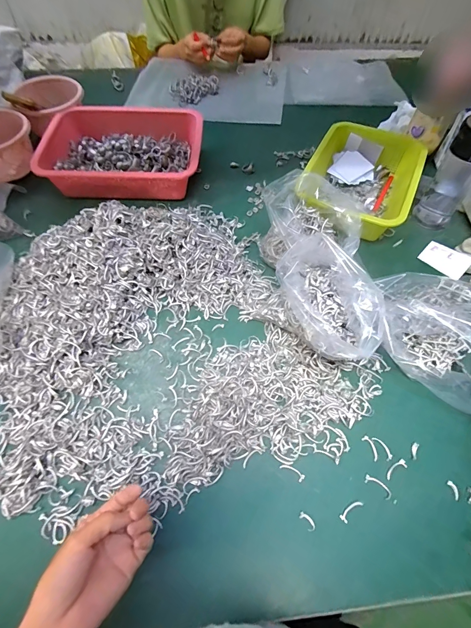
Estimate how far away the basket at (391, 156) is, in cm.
63.6
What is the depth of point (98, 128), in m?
0.642
